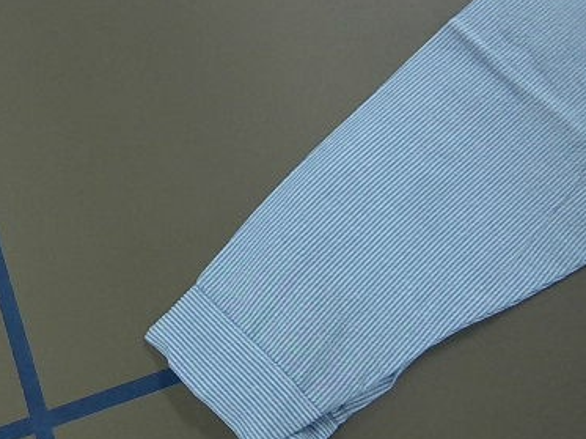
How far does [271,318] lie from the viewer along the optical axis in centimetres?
42.9

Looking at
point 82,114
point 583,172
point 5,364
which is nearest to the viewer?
point 5,364

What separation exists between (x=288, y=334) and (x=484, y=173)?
161 mm

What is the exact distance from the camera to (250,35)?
47.7cm

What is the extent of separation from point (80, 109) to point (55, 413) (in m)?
0.185

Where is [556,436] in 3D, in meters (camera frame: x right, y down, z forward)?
(0.152, 0.126, 0.438)

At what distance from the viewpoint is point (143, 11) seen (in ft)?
1.548

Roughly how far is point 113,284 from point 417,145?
0.207 m

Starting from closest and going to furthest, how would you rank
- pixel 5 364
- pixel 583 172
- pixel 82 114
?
pixel 5 364 < pixel 82 114 < pixel 583 172

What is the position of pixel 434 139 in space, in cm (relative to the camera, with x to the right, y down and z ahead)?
(8.9, -5.1, 47.3)

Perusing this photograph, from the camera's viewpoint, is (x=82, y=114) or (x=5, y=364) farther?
(x=82, y=114)

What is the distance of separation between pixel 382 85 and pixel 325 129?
0.048m

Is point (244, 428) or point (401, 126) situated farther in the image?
point (401, 126)

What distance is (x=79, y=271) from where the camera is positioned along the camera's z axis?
0.426m

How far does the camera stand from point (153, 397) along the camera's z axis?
16.31 inches

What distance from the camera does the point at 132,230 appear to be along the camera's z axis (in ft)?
1.431

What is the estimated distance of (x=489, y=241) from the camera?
1.510ft

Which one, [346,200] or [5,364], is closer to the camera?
[5,364]

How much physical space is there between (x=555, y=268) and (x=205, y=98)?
9.43 inches

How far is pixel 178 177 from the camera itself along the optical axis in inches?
17.63

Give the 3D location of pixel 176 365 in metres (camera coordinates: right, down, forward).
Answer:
(-0.067, 0.084, 0.416)

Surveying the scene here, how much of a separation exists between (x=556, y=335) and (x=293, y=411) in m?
0.166

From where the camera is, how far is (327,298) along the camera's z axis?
1.433 ft
